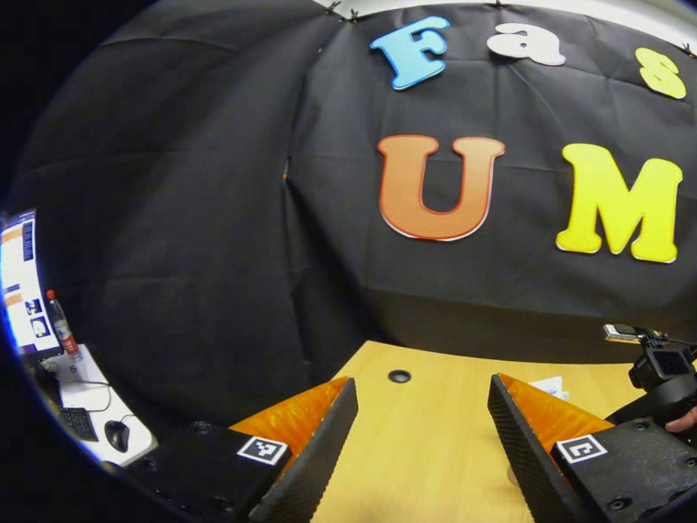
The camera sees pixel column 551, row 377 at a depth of 47.8 cm.
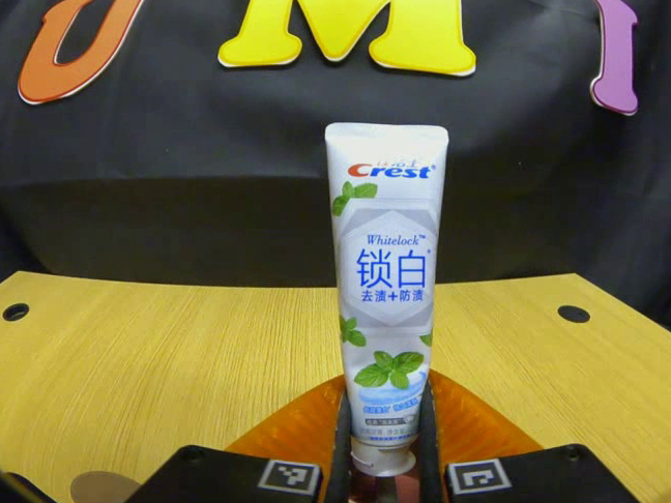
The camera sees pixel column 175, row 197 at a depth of 40.8 cm.
